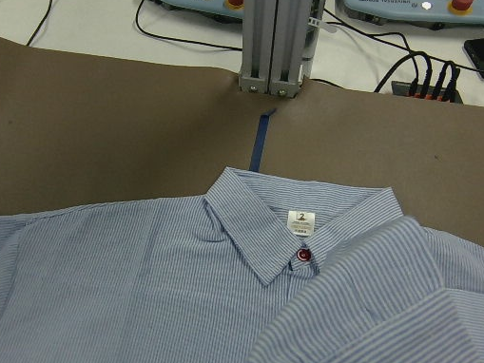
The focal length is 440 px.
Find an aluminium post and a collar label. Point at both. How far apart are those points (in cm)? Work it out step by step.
Aluminium post: at (277, 28), depth ≈ 42.1 cm
Collar label: at (301, 220), depth ≈ 42.5 cm
Offset in the image plane ≈ 18.6 cm
Depth offset = 42.5 − 42.1 = 0.4 cm
Straight-line distance = √(offset in the image plane² + depth offset²) = √(18.6² + 0.4²) = 18.6 cm
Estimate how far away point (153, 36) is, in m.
0.70
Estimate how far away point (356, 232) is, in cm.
40.7
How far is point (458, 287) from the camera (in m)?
0.39
